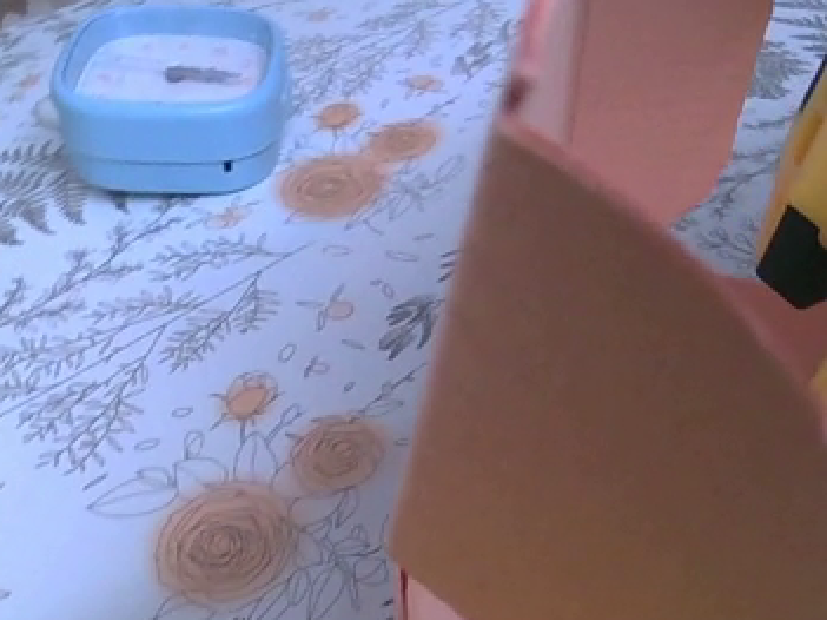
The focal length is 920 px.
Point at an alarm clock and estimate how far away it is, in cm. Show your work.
Location: (168, 90)
Edge pixels: (53, 100), (288, 100)
Size in pixels = 288 − 53 = 235 px
Physical size ≈ 9.0 cm
Distance from the camera = focal length × physical size ÷ size in pixels = 920 × 9.0 ÷ 235 = 35.2 cm
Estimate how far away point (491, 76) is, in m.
0.42
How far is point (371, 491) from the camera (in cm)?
26.0
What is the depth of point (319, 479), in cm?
26.5
